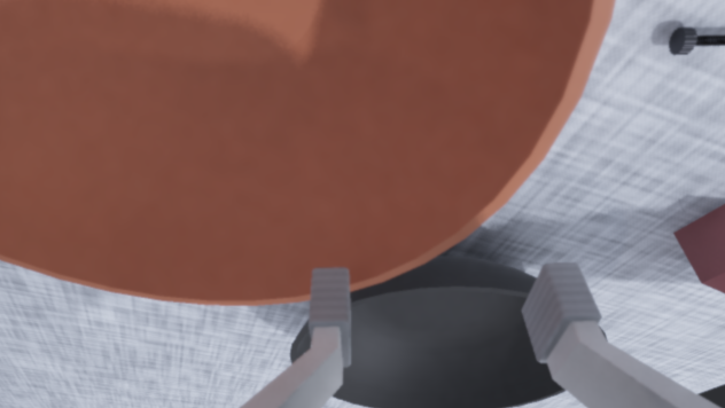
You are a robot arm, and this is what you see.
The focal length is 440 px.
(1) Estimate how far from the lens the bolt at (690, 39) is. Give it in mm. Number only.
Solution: 117
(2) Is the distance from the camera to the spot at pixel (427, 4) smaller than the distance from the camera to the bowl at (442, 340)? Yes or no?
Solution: yes
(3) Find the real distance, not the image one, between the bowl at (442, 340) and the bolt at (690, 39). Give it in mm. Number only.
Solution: 191
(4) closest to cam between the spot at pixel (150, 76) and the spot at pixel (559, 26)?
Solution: spot at pixel (559, 26)
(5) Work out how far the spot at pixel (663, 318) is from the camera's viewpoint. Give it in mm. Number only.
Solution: 241
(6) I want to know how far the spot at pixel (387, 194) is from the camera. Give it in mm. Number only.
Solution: 123
